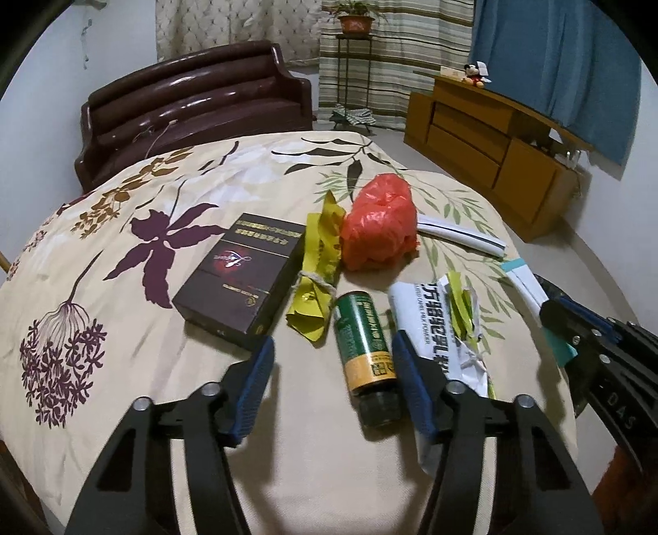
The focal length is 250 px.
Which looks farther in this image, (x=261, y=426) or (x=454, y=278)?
(x=454, y=278)

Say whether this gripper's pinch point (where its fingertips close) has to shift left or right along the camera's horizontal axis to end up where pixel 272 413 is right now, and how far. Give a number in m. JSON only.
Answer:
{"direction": "left", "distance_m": 0.030}

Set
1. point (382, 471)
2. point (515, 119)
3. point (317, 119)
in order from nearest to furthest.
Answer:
point (382, 471) → point (515, 119) → point (317, 119)

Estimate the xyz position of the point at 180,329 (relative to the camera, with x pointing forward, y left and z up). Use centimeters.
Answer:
(13.7, 9.7, -3.4)

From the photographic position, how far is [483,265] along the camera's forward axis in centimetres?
17.4

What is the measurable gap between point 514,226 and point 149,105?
280.4 cm

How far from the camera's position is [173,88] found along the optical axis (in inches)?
52.65

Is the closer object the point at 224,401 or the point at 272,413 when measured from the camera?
the point at 224,401

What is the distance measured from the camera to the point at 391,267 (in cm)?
17.3

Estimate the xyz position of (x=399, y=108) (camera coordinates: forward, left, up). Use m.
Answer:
(1.919, -0.624, 1.565)

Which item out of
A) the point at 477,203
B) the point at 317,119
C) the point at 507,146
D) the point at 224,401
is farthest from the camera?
the point at 317,119

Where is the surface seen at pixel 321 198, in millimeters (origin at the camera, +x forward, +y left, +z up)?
(227, 11, 73)

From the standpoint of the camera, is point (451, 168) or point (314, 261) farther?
point (451, 168)

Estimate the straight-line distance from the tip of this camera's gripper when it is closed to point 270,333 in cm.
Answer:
3.7

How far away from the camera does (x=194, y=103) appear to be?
1470 mm

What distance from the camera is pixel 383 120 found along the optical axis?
6.630ft

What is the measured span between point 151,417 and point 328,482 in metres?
0.083

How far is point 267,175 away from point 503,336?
0.872ft

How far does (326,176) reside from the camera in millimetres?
256

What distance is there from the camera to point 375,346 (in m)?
0.116

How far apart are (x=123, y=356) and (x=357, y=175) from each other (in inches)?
10.73

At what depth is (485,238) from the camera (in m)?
0.176

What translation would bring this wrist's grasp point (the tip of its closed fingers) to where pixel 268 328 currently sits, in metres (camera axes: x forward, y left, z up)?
(0.011, 0.037, 0.005)

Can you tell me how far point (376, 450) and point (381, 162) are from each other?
0.331 metres

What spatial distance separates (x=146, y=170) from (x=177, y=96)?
1.952 m

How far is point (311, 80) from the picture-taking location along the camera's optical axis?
195.9 cm

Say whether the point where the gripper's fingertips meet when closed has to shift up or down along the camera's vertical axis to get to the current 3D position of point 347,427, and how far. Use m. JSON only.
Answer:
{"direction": "down", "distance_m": 0.039}
